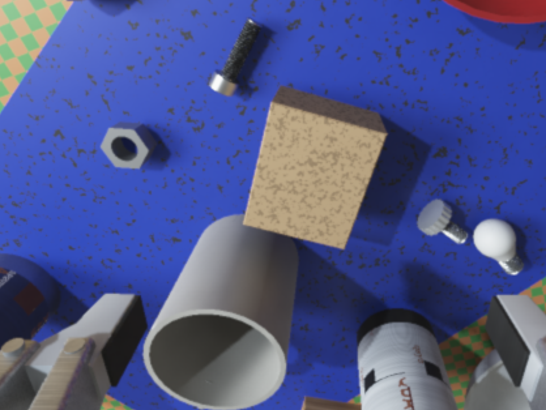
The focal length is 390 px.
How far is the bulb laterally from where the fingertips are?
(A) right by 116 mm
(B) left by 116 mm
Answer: A
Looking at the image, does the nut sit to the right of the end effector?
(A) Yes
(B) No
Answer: B
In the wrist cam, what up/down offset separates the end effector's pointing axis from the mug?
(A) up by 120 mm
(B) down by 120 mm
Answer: B
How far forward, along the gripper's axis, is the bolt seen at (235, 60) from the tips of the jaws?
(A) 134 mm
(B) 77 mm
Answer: A
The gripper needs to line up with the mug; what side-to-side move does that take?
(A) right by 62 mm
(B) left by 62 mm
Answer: B
